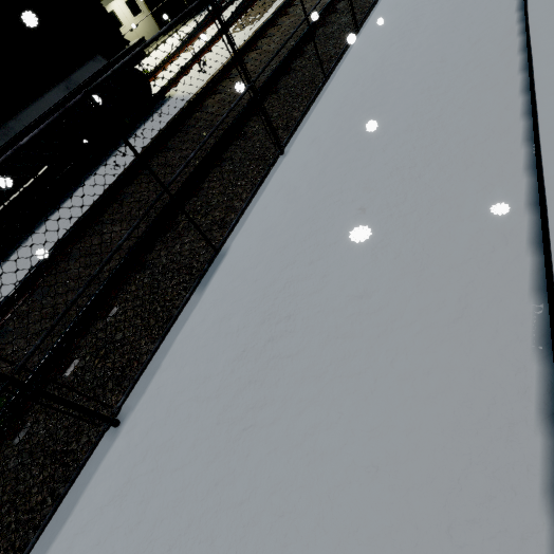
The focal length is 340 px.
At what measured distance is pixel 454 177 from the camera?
3.89 meters

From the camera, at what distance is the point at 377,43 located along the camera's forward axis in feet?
20.4

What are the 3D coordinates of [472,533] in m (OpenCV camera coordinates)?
(1.19, 1.56, 2.07)

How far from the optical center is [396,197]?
3975 millimetres

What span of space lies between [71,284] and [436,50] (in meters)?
7.07

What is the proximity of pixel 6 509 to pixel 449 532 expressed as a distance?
368 centimetres

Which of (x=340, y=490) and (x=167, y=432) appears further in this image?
(x=167, y=432)

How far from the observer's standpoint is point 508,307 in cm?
276

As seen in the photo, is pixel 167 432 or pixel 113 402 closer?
pixel 167 432

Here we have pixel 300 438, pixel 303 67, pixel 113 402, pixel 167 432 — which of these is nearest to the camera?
pixel 300 438

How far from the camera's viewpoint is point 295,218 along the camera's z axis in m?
4.08

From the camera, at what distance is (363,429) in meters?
2.67

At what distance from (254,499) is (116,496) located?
122 centimetres

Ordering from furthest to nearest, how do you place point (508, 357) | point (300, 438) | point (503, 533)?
point (300, 438) > point (508, 357) > point (503, 533)

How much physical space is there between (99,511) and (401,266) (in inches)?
138

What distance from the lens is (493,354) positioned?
102 inches

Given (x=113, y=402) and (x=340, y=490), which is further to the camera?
(x=113, y=402)

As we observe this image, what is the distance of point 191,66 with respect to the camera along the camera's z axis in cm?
1042

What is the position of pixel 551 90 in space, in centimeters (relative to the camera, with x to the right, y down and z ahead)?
(285, -194, 338)

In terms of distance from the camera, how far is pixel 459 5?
642cm

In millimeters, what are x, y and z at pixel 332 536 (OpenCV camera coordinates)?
(385, 1775, 2362)

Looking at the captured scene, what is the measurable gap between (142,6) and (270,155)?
58.6 feet

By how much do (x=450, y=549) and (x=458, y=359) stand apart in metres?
1.23
